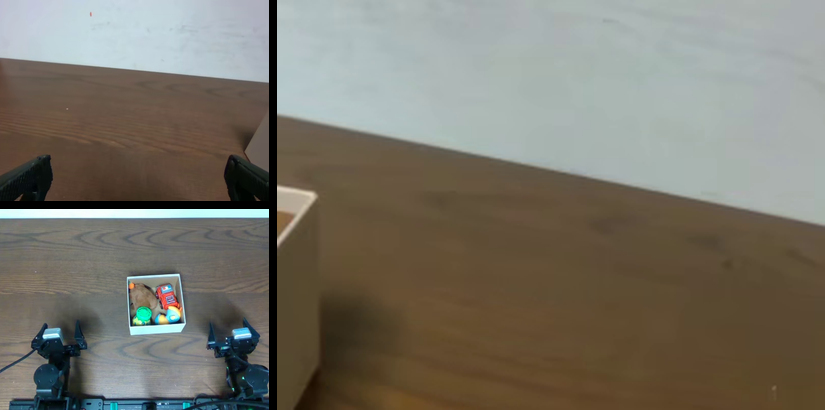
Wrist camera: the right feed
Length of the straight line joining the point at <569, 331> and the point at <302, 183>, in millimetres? Somewhere around 247mm.
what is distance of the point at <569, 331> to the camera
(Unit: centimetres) It's roughly 40.2cm from the lens.
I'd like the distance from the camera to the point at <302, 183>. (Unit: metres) I'd estimate 0.509m.
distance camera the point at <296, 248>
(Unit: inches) Roughly 10.8in from the viewpoint.
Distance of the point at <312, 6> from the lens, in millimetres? About 566mm from the camera.
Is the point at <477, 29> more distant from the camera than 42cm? yes
